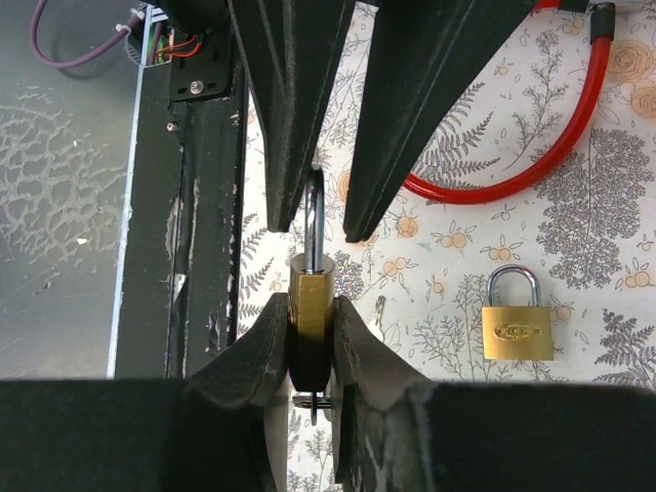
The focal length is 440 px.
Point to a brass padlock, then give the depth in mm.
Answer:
(311, 308), 113 mm

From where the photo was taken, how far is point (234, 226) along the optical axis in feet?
1.39

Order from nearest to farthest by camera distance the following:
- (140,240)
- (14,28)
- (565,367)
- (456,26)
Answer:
(456,26), (565,367), (140,240), (14,28)

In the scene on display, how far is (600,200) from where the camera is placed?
13.74 inches

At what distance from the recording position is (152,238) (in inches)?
17.34

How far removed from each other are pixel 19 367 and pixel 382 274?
0.39 m

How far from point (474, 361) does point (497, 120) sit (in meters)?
0.20

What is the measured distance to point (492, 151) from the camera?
378mm

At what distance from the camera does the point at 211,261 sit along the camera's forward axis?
422 mm

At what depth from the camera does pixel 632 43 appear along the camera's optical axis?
1.208ft

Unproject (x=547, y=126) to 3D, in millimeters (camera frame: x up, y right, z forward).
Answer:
(99, 181, 371)

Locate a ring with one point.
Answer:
(314, 402)

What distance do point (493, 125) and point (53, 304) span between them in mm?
466

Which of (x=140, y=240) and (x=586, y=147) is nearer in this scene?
(x=586, y=147)

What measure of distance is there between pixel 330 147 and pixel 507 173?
0.16 m

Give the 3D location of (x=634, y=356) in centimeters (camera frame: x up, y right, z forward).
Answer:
(-7.9, 22.0, 32.0)

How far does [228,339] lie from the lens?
1.314ft

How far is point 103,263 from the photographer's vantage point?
0.45 m

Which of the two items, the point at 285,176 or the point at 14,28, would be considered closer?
the point at 285,176
